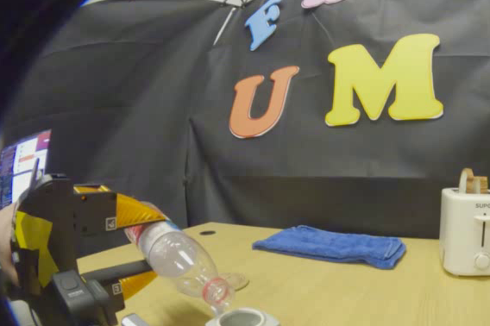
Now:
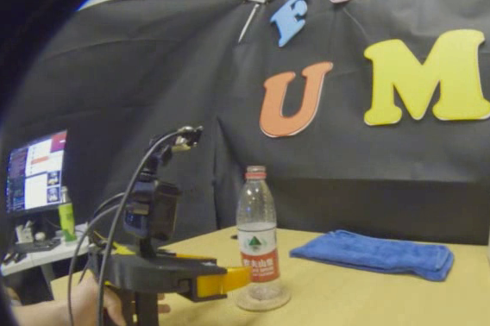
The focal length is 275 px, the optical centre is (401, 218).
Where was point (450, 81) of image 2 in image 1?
[405, 83]
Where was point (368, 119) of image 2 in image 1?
[329, 120]
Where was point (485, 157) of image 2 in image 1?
[436, 154]
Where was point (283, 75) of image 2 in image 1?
[253, 78]
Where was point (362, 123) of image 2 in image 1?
[323, 124]
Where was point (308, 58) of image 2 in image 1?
[277, 62]
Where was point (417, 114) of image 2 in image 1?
[373, 114]
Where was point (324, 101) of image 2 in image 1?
[289, 103]
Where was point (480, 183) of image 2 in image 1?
[431, 178]
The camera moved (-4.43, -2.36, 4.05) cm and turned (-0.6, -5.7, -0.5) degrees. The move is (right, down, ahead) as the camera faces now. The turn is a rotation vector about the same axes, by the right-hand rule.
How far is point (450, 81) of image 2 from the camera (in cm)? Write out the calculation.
Same point in image 1: (405, 83)
Lens distortion: too large to triangulate
Depth ≈ 60.5 cm
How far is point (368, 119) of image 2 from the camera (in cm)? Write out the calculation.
Same point in image 1: (329, 120)
Lens distortion: too large to triangulate
Depth ≈ 71.5 cm
